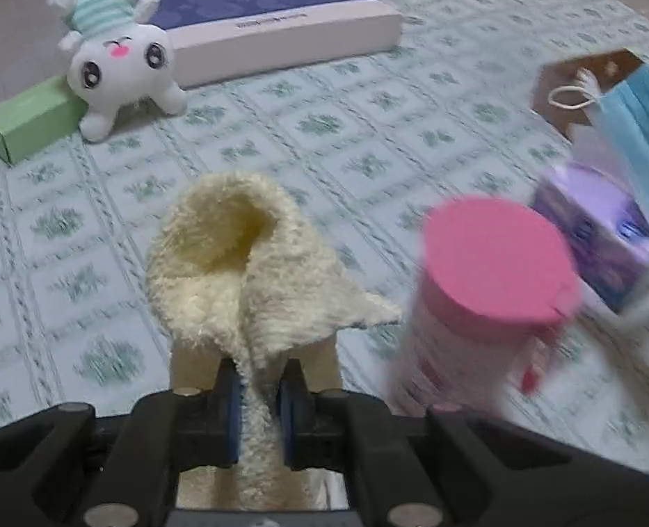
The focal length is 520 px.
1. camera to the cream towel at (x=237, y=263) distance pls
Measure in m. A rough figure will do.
0.14 meters
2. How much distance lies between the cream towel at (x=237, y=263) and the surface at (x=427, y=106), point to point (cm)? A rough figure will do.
52 centimeters
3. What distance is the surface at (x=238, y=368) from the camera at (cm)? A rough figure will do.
13 centimeters
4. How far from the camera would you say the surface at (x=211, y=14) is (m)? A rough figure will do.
0.64 meters
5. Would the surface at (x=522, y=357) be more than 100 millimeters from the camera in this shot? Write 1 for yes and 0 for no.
1
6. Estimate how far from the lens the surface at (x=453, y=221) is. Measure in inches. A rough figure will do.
12 inches
